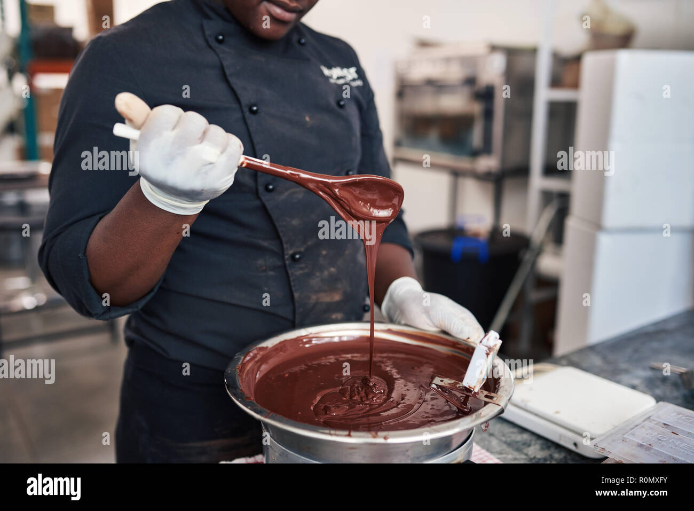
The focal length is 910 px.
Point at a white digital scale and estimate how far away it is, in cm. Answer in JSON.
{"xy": [571, 406], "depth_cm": 136.8}
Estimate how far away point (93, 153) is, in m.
1.220
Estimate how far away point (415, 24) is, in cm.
388.3
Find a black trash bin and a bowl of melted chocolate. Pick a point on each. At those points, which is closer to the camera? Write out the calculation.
Black trash bin: pixel (471, 267), depth: about 279.6 cm
Bowl of melted chocolate: pixel (360, 393), depth: about 115.1 cm
Comparison: 115.1 < 279.6
Closer to the camera: bowl of melted chocolate
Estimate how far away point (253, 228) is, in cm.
135.2
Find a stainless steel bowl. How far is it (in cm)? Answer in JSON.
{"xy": [368, 441], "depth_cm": 96.7}
